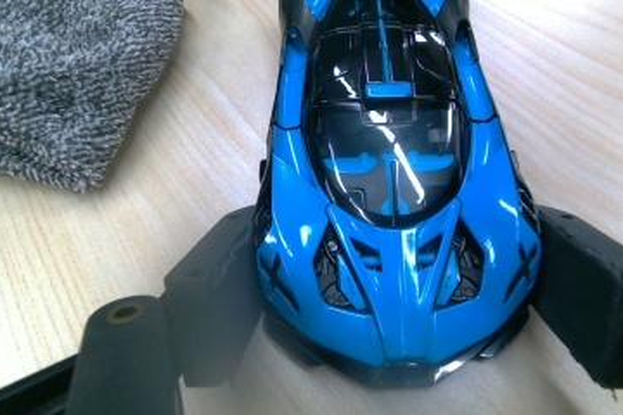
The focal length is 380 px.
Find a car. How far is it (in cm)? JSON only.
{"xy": [395, 225], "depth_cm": 7.8}
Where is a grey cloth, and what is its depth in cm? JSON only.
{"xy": [82, 49], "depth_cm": 13.1}
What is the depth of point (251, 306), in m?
0.080
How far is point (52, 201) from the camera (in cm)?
12.0
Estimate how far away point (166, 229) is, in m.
0.115
